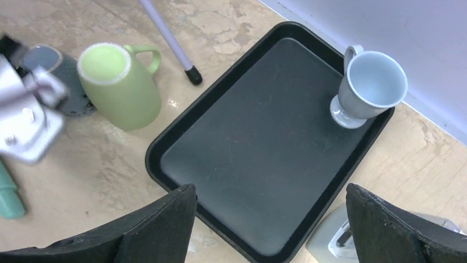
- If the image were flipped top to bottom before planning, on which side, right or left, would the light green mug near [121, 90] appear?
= left
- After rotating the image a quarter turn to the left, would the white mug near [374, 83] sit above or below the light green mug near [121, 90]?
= above
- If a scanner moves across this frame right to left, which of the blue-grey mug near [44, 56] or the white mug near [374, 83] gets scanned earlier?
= the white mug
